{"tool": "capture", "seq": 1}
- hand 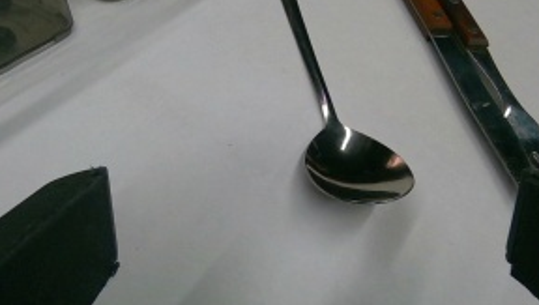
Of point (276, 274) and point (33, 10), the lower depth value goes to point (276, 274).
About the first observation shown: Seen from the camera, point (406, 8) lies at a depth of 0.24 metres.
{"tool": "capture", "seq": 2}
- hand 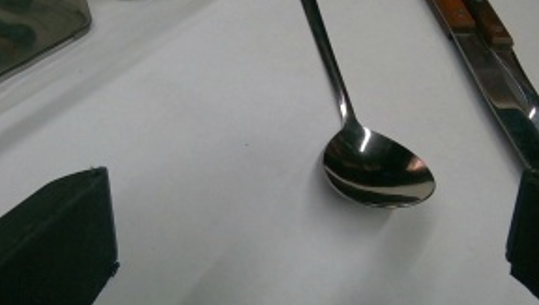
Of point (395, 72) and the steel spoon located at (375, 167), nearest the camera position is the steel spoon located at (375, 167).
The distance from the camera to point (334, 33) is 0.21 metres.
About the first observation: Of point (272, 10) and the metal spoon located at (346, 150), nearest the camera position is the metal spoon located at (346, 150).
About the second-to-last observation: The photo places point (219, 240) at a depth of 0.14 metres.
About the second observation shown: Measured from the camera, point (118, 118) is 0.16 metres away.
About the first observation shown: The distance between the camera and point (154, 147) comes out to 0.16 metres.
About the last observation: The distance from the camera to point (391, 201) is 0.13 metres.
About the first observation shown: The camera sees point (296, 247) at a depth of 0.14 metres.
